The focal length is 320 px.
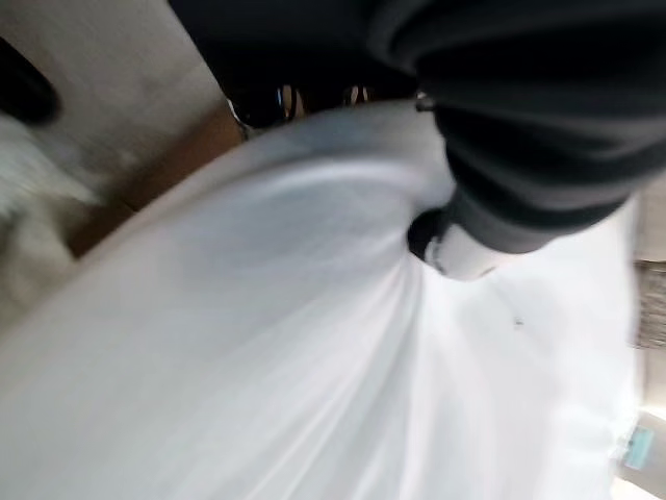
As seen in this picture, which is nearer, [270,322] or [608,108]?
[608,108]

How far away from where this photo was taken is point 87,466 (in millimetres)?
108

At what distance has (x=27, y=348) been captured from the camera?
4.40 inches

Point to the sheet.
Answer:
(260, 344)

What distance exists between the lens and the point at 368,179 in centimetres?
11.8

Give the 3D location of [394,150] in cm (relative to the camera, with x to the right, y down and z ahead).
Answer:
(2.0, -4.3, 11.8)

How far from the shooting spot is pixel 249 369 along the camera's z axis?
0.368 ft

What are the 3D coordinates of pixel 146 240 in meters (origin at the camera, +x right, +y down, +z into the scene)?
(-0.065, -0.010, 0.110)

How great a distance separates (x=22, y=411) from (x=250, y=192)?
108 millimetres

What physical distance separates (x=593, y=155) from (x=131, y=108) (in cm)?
67.9

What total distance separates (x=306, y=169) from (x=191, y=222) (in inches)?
1.68

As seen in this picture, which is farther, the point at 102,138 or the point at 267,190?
the point at 102,138

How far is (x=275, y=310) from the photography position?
116 millimetres

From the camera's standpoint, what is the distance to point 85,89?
51.6 cm

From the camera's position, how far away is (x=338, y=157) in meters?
0.12

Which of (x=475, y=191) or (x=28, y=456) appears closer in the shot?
(x=475, y=191)

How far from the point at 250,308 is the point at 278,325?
0.02 meters

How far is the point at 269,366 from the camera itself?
0.371 feet
